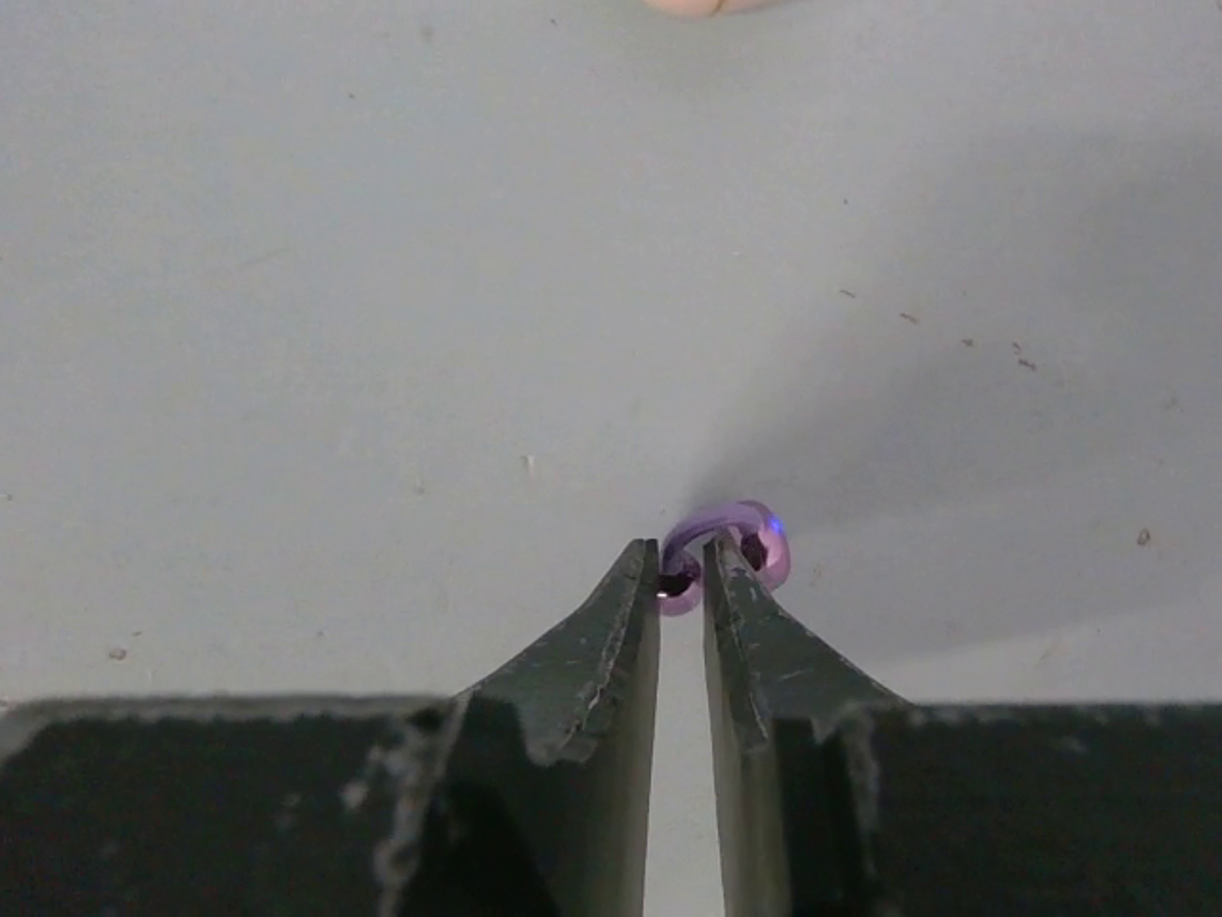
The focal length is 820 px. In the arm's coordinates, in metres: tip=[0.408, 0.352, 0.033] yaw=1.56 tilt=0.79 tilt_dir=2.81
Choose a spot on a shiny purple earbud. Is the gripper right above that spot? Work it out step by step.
Shiny purple earbud: at (745, 516)
Spot straight below the gripper: (656, 537)
Error right in the image ~ 0.018 m
Error up in the image ~ 0.003 m
Image right, in the arm's axes = (cos(yaw), sin(yaw)) = (cos(1.56), sin(1.56)) = (0.011, 1.000)
Image up, in the arm's axes = (-sin(yaw), cos(yaw)) = (-1.000, 0.011)
Move = error right * image right + error up * image up = 0.018 * (0.011, 1.000) + 0.003 * (-1.000, 0.011) = (-0.003, 0.018) m
New position = tip + move = (0.408, 0.352) + (-0.003, 0.018) = (0.405, 0.370) m
Length of the move = sqrt((-0.003)**2 + 0.018**2) = 0.018 m
Lined up (within 0.02 m)? 0.018 < 0.02, so yes
